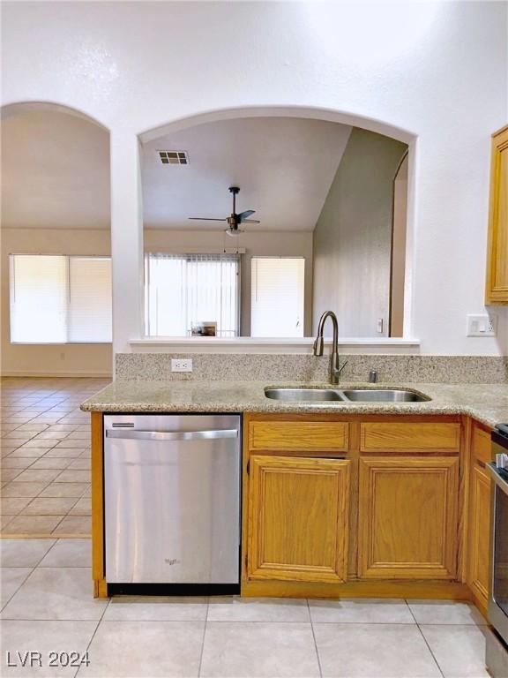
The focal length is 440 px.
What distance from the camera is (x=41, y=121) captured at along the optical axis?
172 inches

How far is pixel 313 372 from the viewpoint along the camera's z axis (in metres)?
2.44

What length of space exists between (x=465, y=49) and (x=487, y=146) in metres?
0.52

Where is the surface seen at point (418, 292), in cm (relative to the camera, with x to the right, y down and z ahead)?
(90, -25, 244)

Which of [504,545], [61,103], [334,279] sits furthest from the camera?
[334,279]

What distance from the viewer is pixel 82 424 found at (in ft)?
16.0

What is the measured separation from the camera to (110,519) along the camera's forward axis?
1.93 m

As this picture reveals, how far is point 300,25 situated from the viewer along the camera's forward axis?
7.68ft

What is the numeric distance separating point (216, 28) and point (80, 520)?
9.43 ft

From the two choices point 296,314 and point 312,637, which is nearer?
point 312,637

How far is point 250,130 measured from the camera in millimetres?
4508

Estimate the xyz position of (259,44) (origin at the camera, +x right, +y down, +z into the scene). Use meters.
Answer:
(0.03, -1.55, 2.34)

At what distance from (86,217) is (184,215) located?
1.70 meters

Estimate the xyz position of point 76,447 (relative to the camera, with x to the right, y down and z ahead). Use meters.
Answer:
(-1.62, 0.98, 4.05)

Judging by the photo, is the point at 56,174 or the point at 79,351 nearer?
the point at 56,174

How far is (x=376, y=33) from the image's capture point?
7.73 ft

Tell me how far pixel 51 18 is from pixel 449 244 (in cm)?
243

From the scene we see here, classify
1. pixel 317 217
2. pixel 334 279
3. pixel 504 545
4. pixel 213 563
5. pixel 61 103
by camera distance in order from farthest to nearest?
pixel 317 217 → pixel 334 279 → pixel 61 103 → pixel 213 563 → pixel 504 545

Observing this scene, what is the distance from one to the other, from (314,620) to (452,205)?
2142mm

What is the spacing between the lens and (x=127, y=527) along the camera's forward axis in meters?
1.93

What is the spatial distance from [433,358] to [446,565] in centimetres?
102

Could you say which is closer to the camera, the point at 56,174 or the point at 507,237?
the point at 507,237

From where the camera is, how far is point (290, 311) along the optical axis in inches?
321
